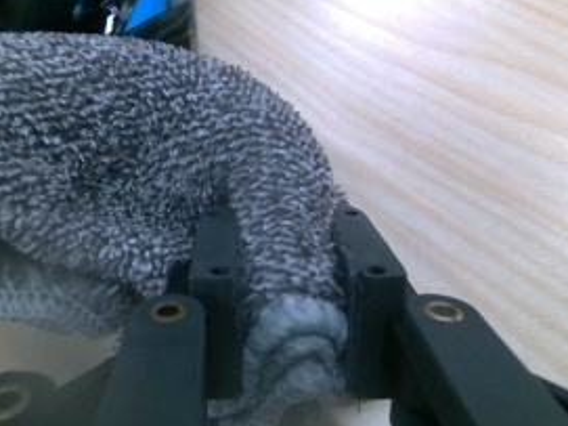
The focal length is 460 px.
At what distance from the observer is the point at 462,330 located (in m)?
0.067

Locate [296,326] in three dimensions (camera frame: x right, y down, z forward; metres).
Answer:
(0.002, 0.019, 0.075)

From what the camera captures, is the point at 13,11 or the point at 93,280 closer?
the point at 93,280

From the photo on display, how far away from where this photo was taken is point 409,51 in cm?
17.1

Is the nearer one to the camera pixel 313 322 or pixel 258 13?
pixel 313 322

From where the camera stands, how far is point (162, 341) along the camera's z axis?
60 millimetres

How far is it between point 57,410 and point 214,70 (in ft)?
0.234

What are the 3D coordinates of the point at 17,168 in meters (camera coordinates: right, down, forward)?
(-0.045, -0.007, 0.072)

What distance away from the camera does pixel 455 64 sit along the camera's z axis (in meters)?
0.168

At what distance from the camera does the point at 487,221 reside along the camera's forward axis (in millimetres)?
136

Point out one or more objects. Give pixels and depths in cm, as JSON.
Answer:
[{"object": "grey cloth", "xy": [70, 139], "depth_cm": 7.8}]

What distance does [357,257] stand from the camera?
0.263ft

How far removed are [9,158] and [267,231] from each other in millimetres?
46

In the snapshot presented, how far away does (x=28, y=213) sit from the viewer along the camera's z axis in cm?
7.3

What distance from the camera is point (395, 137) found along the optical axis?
151mm

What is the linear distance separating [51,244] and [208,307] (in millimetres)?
31

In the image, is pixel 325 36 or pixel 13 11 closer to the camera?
pixel 13 11
